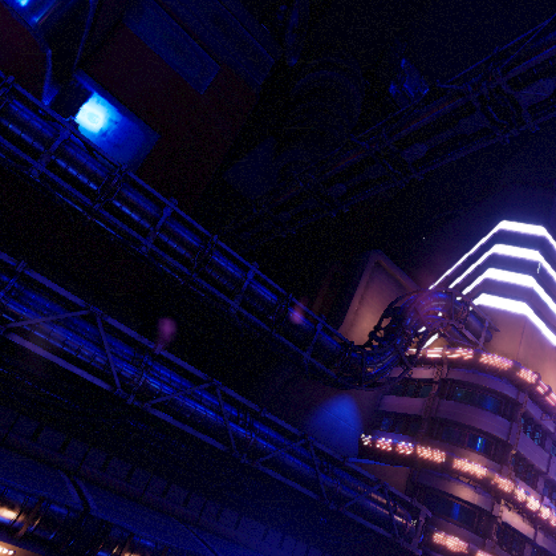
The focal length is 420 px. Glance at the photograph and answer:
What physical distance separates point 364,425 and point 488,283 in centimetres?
1502

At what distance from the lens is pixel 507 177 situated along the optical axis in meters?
78.3

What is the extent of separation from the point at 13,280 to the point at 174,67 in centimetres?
2505

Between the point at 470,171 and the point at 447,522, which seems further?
the point at 470,171

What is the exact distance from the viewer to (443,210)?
5744 cm

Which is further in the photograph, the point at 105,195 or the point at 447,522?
the point at 447,522

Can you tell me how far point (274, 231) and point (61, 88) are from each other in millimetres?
16522

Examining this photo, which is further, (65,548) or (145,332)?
(145,332)

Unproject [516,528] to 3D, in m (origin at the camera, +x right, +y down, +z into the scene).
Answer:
(15.46, 16.49, 27.57)

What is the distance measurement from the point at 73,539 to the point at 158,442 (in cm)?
419

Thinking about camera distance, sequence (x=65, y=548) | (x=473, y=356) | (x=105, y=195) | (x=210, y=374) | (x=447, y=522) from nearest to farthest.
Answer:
(x=65, y=548), (x=105, y=195), (x=447, y=522), (x=473, y=356), (x=210, y=374)

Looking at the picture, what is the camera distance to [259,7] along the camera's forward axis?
179 feet

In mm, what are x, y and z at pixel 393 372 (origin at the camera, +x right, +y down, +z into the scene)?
(9417, 8013, 35521)

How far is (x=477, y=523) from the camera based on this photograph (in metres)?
26.3

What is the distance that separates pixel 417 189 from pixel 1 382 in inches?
2398

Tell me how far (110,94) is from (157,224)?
15698 mm

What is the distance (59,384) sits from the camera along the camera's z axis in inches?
576

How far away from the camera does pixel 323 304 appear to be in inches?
1556

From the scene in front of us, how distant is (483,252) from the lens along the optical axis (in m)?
38.1

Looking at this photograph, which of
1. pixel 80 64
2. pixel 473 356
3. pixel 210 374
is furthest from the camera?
pixel 210 374

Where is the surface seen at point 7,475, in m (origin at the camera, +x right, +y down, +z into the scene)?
(-6.26, 4.58, 8.87)

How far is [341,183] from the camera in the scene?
24.1 meters

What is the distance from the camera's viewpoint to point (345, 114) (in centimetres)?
4266
